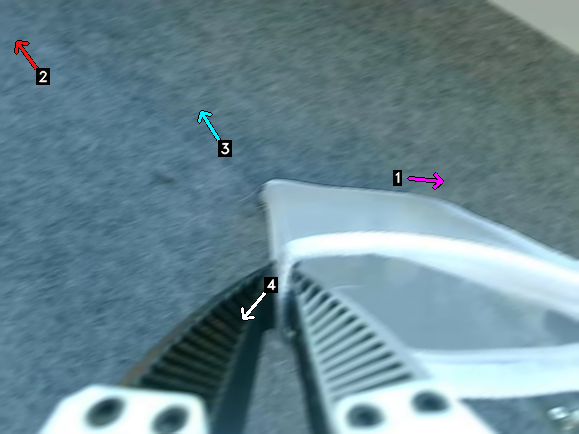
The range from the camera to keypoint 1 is 13.1 inches.
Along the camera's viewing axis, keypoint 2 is 13.2 inches out.
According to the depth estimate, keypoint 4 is 4.4 inches from the camera.
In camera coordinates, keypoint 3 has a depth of 13.1 inches.
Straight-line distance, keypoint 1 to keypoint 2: 14.4 inches.
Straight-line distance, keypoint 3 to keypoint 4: 10.0 inches.
